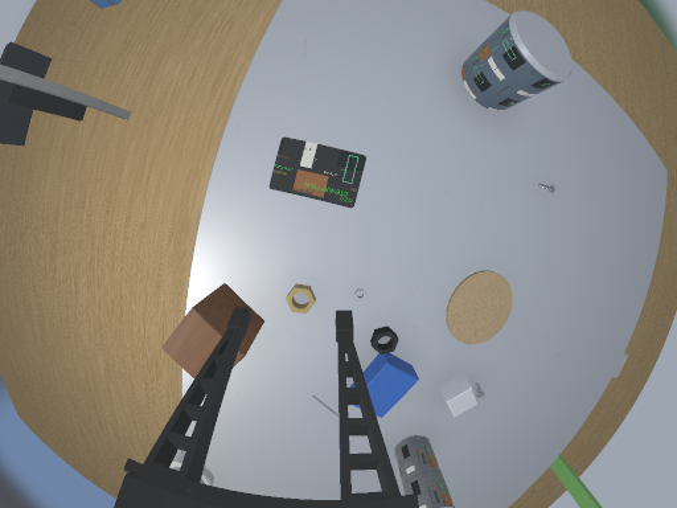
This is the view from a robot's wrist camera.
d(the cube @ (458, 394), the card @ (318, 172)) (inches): 11
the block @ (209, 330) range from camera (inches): 8
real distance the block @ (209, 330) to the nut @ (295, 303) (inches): 4
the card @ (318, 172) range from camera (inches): 10
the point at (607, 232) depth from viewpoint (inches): 11
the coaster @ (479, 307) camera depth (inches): 11
